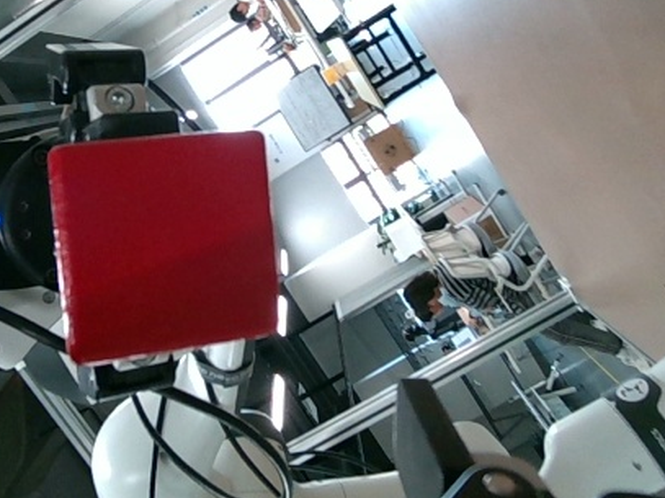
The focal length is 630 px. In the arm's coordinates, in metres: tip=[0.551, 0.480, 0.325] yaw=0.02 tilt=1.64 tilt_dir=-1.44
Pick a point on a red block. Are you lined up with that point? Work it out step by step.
Red block: at (164, 231)
Spot straight below the gripper: right of the image
Offset right in the image ~ -0.035 m
Offset up in the image ~ -0.038 m
Image right, in the arm's axes = (cos(yaw), sin(yaw)) = (cos(0.02), sin(0.02)) = (1.000, 0.020)
Image up, in the arm's axes = (-sin(yaw), cos(yaw)) = (-0.020, 1.000)
Move = offset right * image right + offset up * image up = -0.035 * (1.000, 0.020) + (-0.038) * (-0.020, 1.000) = (-0.034, -0.039) m
Target = tip + move = (0.551, 0.480) + (-0.034, -0.039) = (0.517, 0.441) m
Distance to move = sqrt((-0.034)**2 + (-0.039)**2) = 0.052 m
Lined up (within 0.02 m)? 0.052 >= 0.02, so no
